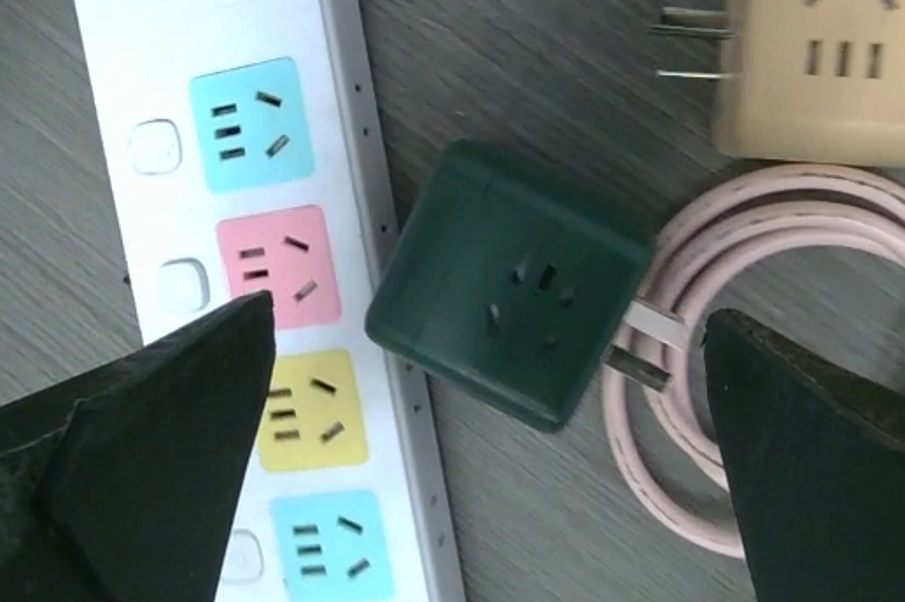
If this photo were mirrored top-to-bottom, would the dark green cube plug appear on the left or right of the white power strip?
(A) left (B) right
(B) right
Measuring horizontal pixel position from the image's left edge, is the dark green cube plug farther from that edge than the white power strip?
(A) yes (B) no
(A) yes
